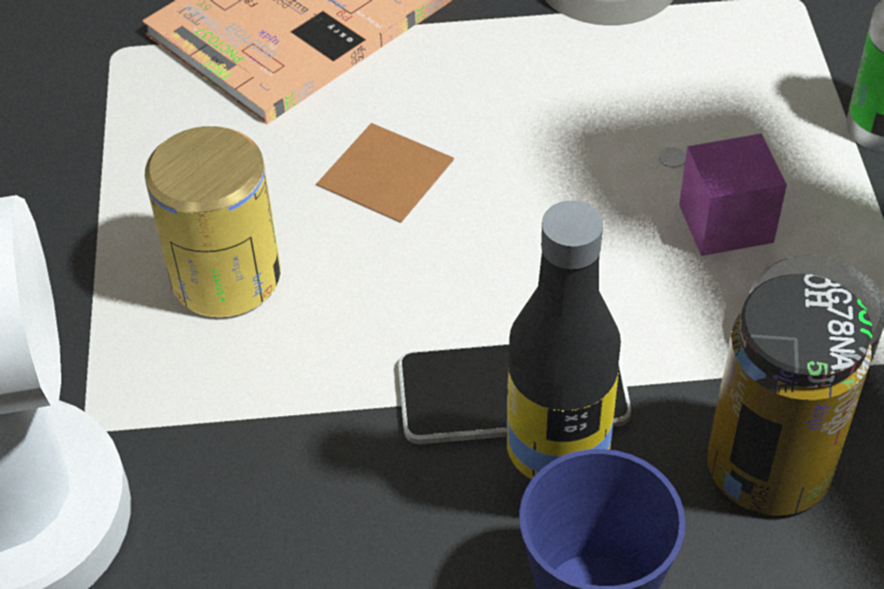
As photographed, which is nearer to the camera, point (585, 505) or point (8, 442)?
point (8, 442)

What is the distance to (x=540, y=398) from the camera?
0.813 meters

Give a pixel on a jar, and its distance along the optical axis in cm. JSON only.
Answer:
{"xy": [788, 393], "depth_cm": 80.8}

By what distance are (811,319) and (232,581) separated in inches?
14.15

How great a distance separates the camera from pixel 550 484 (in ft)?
2.721

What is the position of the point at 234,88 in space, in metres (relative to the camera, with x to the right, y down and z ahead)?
(-0.153, -0.152, 1.129)

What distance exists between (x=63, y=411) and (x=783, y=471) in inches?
16.72

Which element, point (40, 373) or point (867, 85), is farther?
point (867, 85)

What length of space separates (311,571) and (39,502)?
15.9cm

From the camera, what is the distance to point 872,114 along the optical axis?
107.0cm

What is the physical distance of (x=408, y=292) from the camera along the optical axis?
101.9 cm

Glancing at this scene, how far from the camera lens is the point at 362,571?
887mm

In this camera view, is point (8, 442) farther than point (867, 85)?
No

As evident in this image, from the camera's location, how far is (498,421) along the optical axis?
941mm

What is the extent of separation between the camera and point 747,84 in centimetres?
113.8

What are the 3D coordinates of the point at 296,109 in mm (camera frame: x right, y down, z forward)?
(-108, -137, 1132)

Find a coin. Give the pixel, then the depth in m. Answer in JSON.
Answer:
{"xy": [672, 157], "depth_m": 1.089}

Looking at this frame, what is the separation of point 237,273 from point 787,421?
0.360 meters

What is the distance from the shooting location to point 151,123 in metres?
1.126
